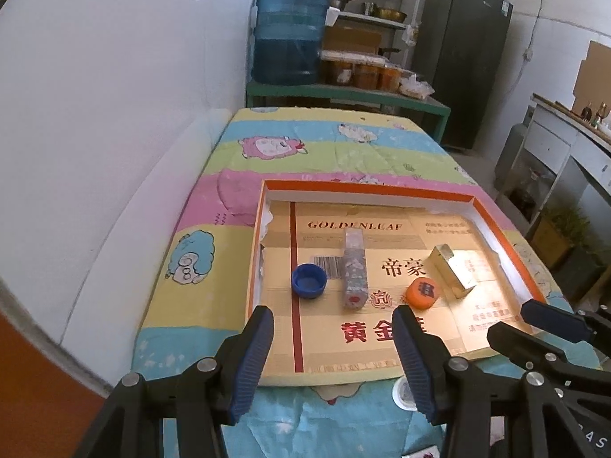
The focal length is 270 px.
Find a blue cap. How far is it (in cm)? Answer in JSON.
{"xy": [309, 279], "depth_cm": 24.2}
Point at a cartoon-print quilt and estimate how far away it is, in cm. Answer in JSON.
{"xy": [329, 446], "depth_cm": 14.7}
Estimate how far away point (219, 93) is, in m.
0.467
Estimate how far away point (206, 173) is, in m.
0.378
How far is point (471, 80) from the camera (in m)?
1.671
